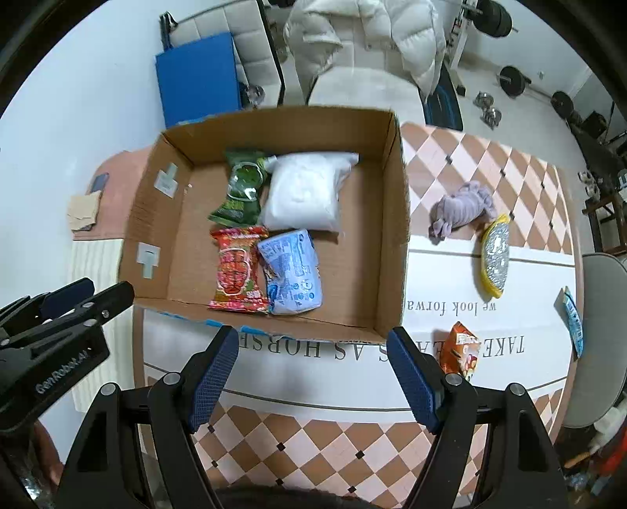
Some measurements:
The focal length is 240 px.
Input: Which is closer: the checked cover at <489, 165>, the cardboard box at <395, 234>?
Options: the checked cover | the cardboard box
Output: the cardboard box
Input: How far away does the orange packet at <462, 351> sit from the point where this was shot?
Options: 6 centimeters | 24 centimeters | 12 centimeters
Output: 24 centimeters
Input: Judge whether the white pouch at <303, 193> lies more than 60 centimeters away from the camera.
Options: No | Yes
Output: No
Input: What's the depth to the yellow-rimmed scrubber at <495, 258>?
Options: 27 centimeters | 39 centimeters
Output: 27 centimeters
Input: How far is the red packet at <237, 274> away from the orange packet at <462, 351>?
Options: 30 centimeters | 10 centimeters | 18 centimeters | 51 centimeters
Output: 30 centimeters
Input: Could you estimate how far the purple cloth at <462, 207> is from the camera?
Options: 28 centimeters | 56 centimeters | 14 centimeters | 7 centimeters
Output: 28 centimeters
